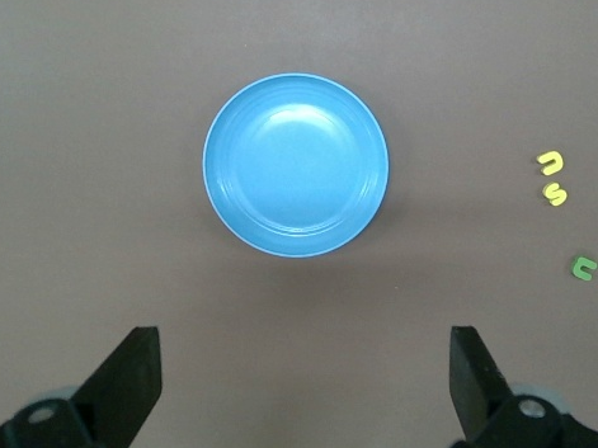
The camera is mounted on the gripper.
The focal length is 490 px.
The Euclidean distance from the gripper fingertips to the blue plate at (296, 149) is 38.4 centimetres.
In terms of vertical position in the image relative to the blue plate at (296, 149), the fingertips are further down.
